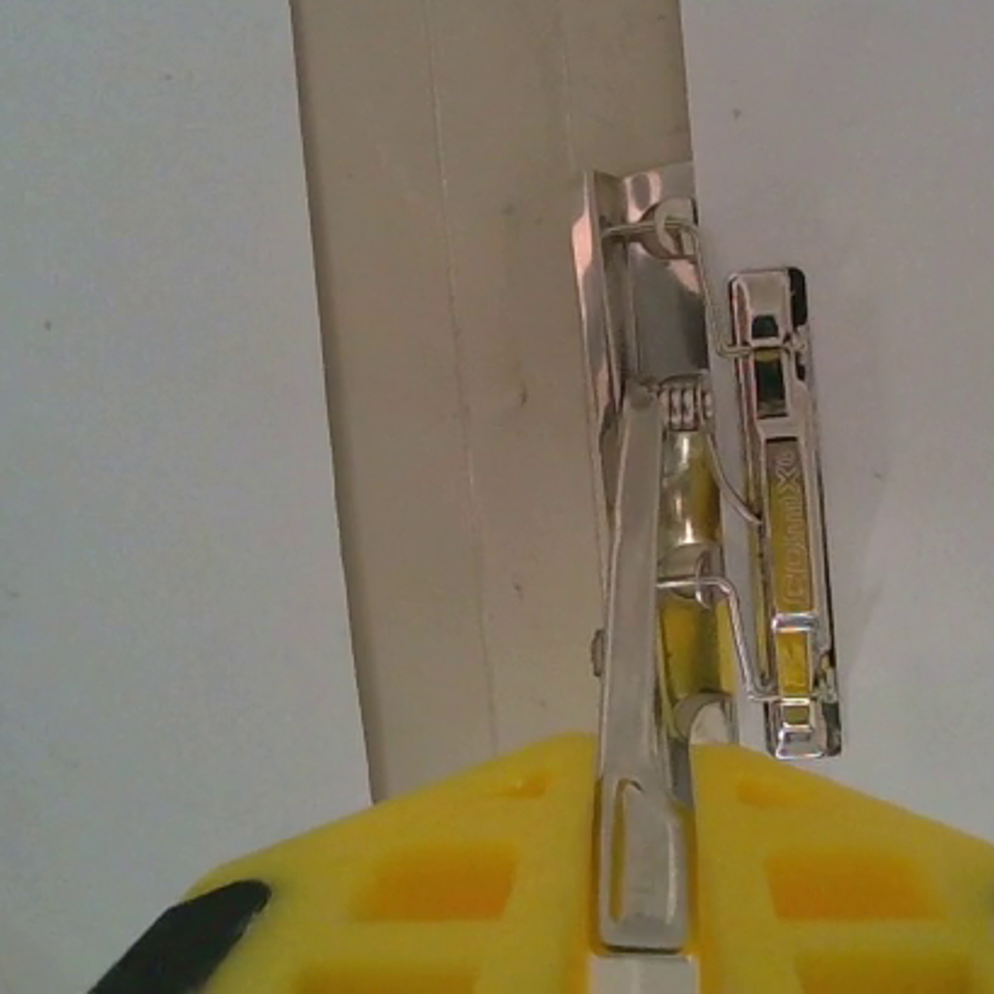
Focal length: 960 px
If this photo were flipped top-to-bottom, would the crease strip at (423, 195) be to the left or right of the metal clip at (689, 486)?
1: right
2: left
2
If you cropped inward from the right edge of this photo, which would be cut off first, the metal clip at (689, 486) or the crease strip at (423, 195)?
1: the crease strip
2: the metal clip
2
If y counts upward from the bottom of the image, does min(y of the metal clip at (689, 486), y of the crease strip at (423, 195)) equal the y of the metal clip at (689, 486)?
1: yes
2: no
1
